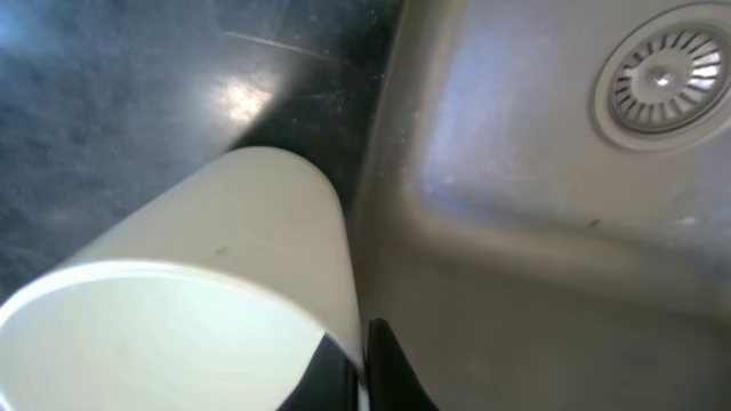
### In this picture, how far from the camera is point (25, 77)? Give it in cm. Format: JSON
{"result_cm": 13.4}

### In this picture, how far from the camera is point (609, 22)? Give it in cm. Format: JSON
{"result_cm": 11.6}

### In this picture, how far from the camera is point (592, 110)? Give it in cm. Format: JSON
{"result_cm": 13.4}

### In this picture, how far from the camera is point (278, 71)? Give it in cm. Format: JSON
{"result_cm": 12.4}

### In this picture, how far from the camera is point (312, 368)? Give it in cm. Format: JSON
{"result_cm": 7.4}

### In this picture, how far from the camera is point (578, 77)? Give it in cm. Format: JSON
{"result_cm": 12.7}

